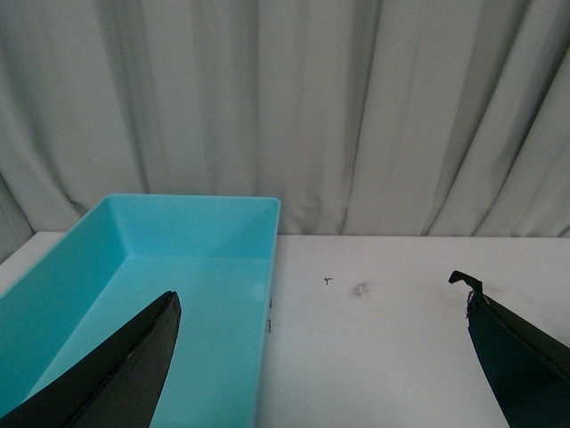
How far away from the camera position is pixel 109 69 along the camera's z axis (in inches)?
16.47

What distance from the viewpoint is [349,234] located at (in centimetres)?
59.0

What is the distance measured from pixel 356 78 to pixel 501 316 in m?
0.42

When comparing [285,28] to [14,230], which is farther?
[14,230]

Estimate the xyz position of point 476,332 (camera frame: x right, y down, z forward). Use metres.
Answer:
(0.052, 0.030, 0.095)

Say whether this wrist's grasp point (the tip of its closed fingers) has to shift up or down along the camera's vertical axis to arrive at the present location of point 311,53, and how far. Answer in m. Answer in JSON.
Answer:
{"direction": "up", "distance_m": 0.216}

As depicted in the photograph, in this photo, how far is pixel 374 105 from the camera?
0.45 metres

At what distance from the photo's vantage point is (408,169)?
19.82 inches

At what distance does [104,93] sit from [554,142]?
590mm

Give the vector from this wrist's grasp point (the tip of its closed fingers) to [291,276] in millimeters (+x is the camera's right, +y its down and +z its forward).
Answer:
(1, 60, 402)

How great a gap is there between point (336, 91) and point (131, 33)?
0.26 meters

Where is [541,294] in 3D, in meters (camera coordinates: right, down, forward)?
(0.350, 0.103, 0.480)

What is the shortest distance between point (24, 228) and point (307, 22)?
0.53 metres

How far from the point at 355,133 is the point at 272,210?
156 millimetres

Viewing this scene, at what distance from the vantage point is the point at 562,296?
1.572 feet

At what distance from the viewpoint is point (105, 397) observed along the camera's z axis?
0.216 ft

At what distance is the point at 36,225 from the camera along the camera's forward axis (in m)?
0.58

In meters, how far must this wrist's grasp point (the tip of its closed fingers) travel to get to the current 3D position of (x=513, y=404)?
0.05

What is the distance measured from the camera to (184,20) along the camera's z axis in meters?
0.40

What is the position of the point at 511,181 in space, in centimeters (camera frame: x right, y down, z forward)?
(33.5, -5.6, 52.0)

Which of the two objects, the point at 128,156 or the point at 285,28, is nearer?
the point at 285,28

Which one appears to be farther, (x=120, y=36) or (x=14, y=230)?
(x=14, y=230)

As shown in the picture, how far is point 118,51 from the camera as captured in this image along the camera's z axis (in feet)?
1.38

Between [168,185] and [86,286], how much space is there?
0.18 m

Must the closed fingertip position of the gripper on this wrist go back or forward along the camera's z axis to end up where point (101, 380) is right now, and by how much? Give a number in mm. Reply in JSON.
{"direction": "back", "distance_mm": 36}
